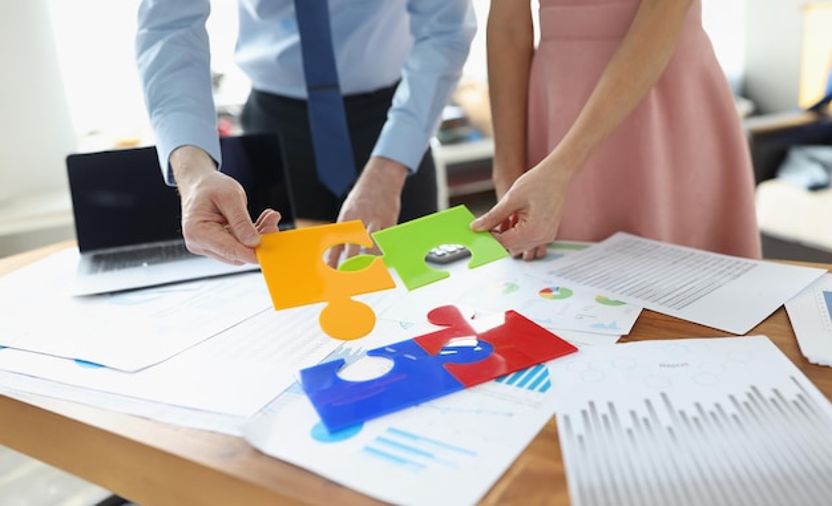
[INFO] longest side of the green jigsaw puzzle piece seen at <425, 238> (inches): 6
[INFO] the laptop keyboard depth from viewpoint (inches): 52
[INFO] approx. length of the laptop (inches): 12
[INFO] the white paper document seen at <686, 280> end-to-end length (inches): 11
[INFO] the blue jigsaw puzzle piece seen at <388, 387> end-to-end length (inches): 6
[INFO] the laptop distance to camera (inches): 53
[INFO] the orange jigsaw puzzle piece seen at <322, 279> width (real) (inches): 5
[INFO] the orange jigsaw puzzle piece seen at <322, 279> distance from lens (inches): 37
